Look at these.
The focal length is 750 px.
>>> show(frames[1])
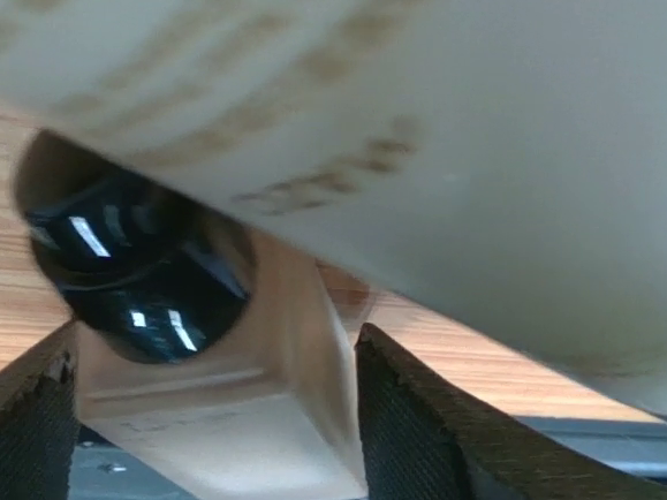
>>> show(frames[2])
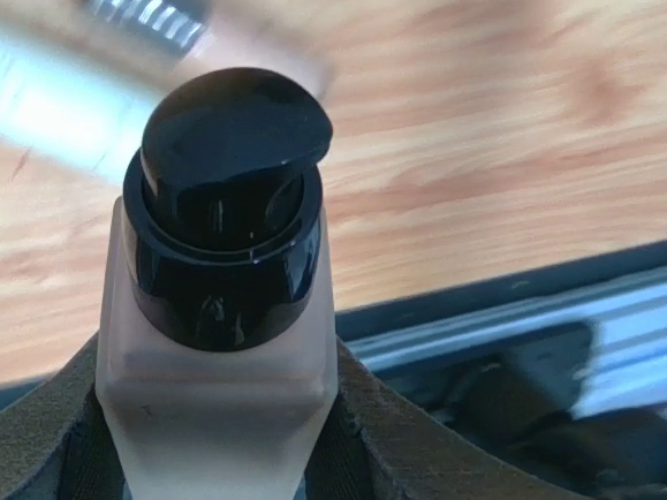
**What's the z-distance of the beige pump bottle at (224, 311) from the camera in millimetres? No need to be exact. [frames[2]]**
86 millimeters.

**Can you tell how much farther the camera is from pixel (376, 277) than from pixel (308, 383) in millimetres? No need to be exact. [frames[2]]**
345 millimeters.

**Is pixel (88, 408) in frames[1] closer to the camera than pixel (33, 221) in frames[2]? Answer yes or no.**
Yes.

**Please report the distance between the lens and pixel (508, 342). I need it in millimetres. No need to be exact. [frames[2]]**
506 millimeters.

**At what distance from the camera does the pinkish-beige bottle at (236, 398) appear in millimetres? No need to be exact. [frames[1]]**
97 millimeters.

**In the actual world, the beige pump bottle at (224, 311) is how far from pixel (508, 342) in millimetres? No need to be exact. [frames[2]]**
441 millimeters.

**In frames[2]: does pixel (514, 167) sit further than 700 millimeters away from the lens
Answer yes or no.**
No.

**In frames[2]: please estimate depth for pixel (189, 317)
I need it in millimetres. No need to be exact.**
87 millimeters.

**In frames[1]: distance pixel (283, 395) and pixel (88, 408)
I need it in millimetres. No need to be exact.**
26 millimeters.

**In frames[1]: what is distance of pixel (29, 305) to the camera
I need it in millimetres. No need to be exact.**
134 millimeters.

